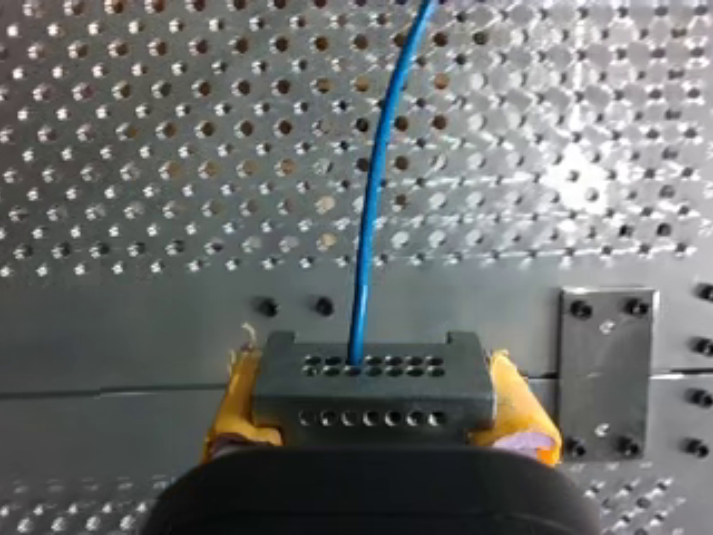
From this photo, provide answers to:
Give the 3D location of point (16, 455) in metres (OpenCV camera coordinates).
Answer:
(-0.192, 0.107, 0.380)

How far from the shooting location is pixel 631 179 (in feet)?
1.161

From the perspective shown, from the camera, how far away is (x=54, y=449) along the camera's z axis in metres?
0.380

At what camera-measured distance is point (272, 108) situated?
0.345m

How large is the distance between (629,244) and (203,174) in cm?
22.9

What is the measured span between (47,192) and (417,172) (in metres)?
0.193

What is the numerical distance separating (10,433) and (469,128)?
0.995ft

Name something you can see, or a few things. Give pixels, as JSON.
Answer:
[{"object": "blue cable", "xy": [368, 235]}, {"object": "grey connector", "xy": [373, 384]}]

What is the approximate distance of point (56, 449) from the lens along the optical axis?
380 mm

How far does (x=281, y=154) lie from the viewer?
0.350 meters

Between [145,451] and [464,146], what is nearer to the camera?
[464,146]

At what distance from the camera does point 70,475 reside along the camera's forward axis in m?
0.383

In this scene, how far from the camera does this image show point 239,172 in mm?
352

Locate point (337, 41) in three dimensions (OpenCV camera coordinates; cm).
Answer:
(-0.9, -11.3, 33.9)

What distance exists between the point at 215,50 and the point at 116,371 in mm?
180

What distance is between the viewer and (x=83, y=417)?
0.377 meters

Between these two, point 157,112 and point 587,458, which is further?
point 587,458
